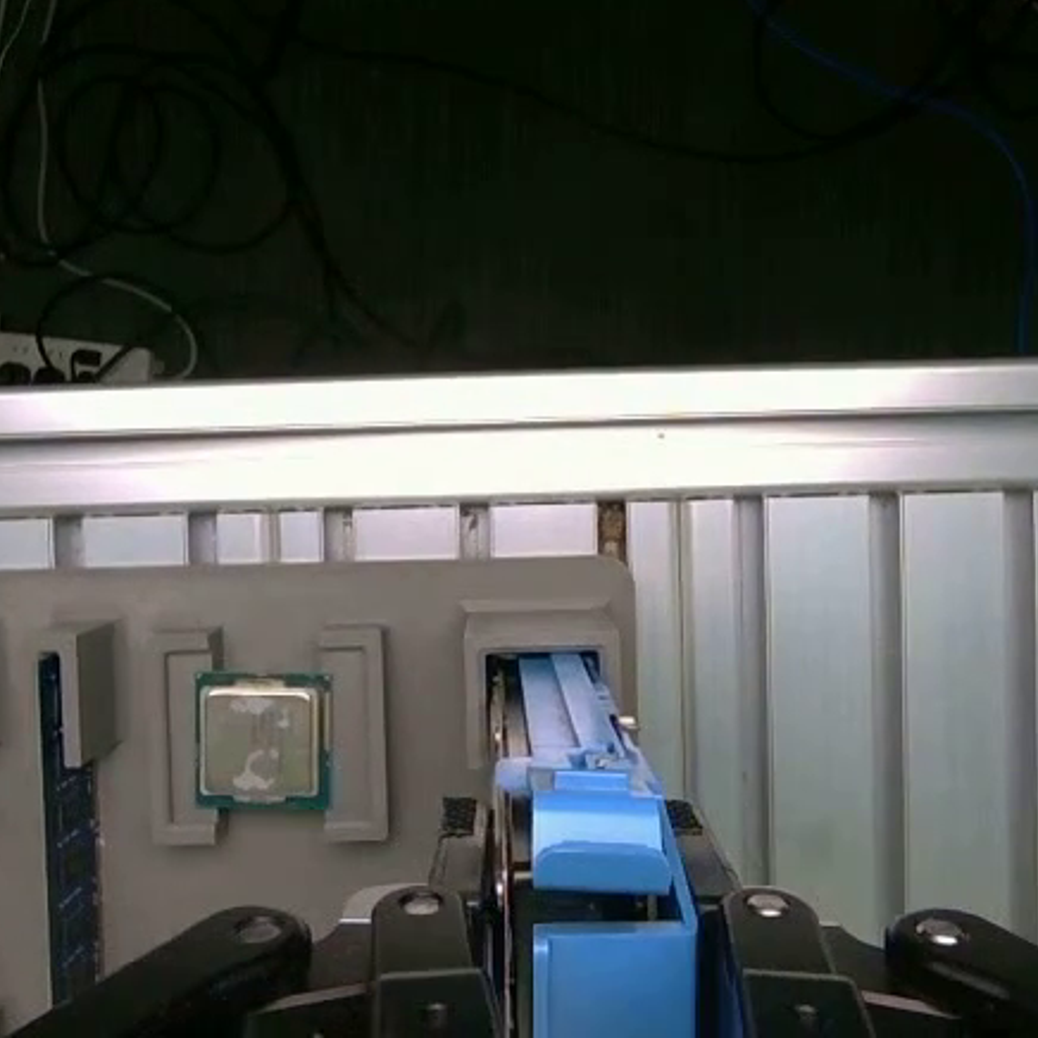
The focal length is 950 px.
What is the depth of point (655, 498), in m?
0.275
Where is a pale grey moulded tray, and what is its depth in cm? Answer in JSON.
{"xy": [17, 613], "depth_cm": 26.7}
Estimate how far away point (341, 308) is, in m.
1.099
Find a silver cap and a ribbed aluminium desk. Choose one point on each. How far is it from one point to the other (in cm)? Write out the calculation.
Silver cap: at (260, 739), depth ≈ 25.5 cm
Ribbed aluminium desk: at (946, 613), depth ≈ 27.5 cm
Difference in the image plane ≈ 19.8 cm
Depth difference = 27.5 − 25.5 = 2.0 cm
Total distance = √(difference in the image plane² + depth difference²) = √(19.8² + 2.0²) = 19.9 cm
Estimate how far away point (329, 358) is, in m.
1.101
